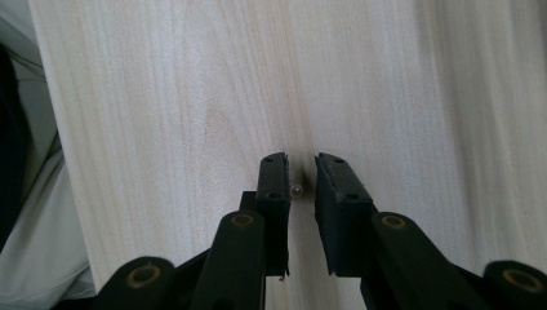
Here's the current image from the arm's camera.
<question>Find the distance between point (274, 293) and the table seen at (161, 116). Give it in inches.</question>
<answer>3.5 inches</answer>
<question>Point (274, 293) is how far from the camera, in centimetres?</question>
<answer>12.0 centimetres</answer>
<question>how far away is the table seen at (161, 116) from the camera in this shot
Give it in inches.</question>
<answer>4.6 inches</answer>
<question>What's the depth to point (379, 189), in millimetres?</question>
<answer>113 millimetres</answer>
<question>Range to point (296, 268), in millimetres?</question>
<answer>118 millimetres</answer>
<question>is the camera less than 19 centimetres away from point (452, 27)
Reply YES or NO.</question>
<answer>YES</answer>
